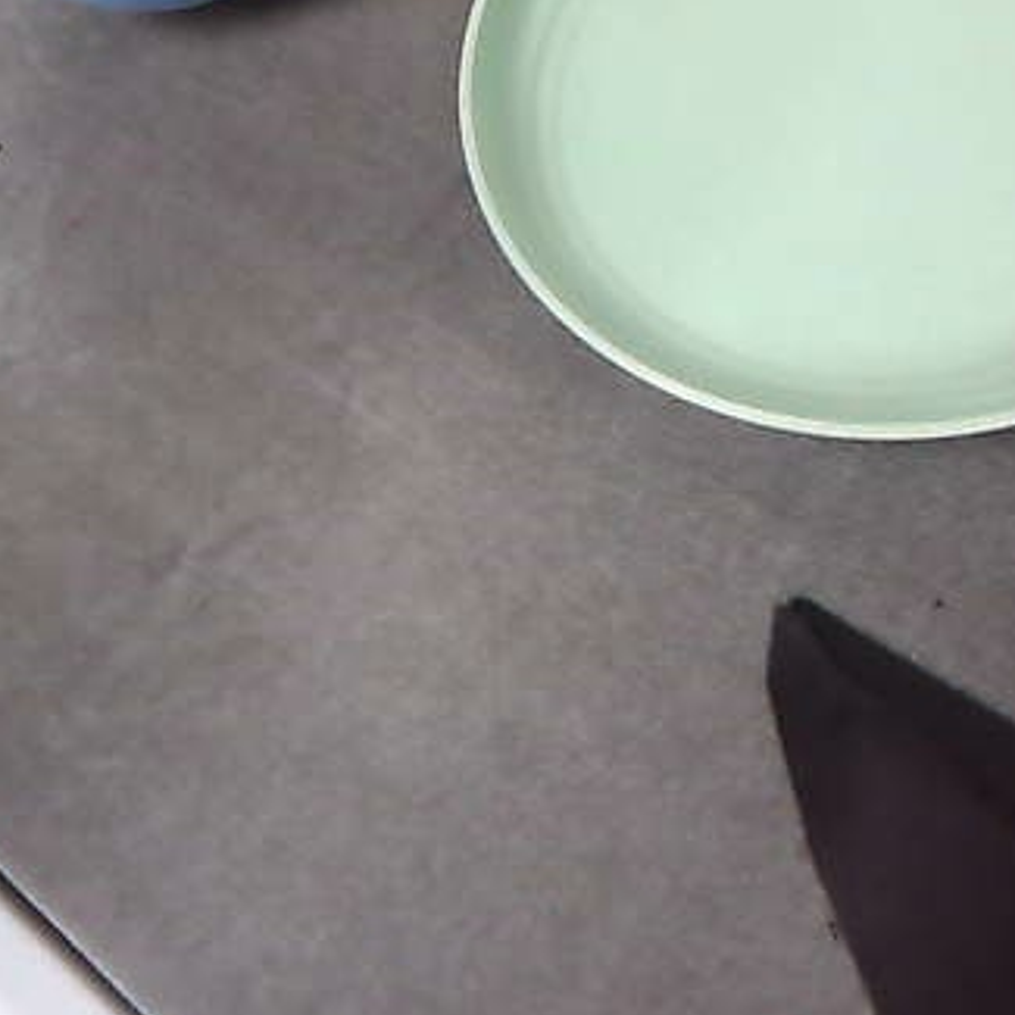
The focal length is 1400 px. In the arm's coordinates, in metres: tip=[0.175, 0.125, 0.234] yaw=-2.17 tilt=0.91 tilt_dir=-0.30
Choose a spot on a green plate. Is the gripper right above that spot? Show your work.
Green plate: pixel (904, 67)
Going straight down, the gripper lands at: (683, 893)
Gap right in the picture ≈ 0.075 m
Gap up in the picture ≈ 0.189 m
Picture right, in the arm's axes = (cos(yaw), sin(yaw)) = (cos(-2.17), sin(-2.17)) = (-0.564, -0.826)
Picture up, in the arm's axes = (-sin(yaw), cos(yaw)) = (0.826, -0.564)
Move = gap right × picture right + gap up × picture up = 0.075 × (-0.564, -0.826) + 0.189 × (0.826, -0.564) = (0.114, -0.169) m
Target = tip + move = (0.175, 0.125) + (0.114, -0.169) = (0.289, -0.044) m
Distance to move = √(0.114² + (-0.169)²) = 0.204 m
Lined up (within 0.02 m)? 0.204 ≥ 0.02, so no
